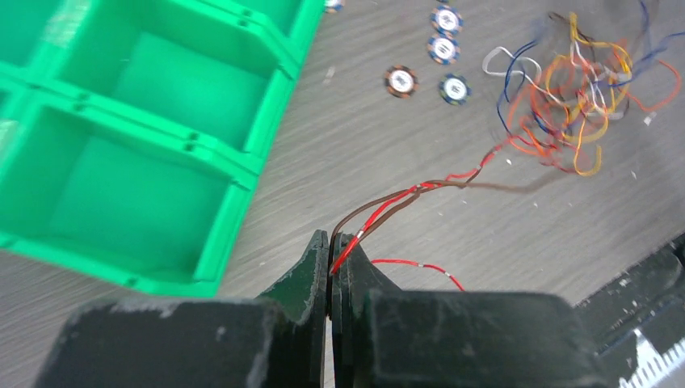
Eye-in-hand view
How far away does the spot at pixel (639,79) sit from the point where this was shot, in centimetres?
48.5 cm.
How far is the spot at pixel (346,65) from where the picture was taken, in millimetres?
405 mm.
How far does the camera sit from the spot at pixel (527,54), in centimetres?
45.6 cm.
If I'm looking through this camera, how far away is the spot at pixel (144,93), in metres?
0.357 m.
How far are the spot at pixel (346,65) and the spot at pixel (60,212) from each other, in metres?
0.329 m.
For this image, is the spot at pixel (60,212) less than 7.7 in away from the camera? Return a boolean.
False
